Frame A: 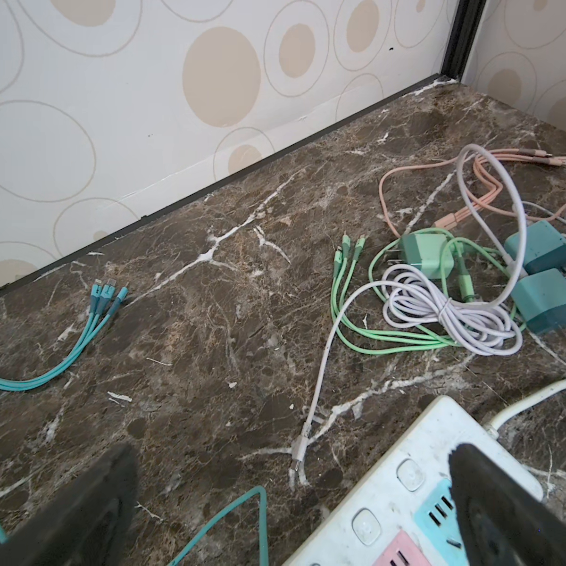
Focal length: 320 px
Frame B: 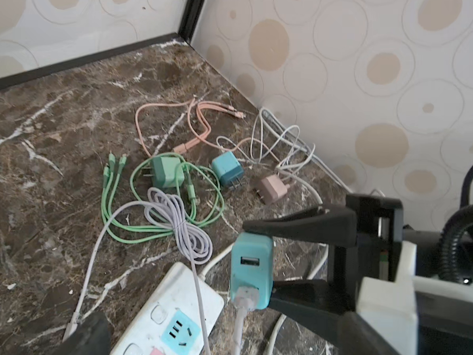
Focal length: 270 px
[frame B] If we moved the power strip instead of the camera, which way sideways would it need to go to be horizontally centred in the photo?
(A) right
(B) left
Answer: A
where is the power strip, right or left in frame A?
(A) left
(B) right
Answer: B
